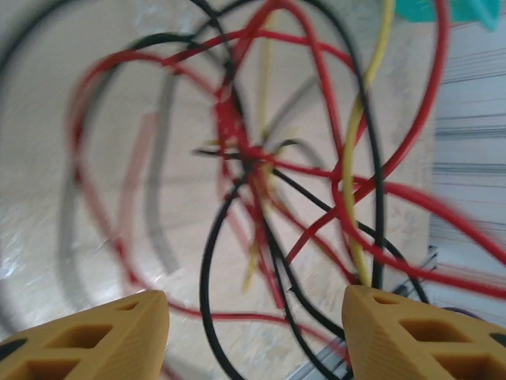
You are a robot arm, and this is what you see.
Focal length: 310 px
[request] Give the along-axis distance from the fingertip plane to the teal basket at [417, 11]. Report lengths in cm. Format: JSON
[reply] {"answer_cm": 38.3}
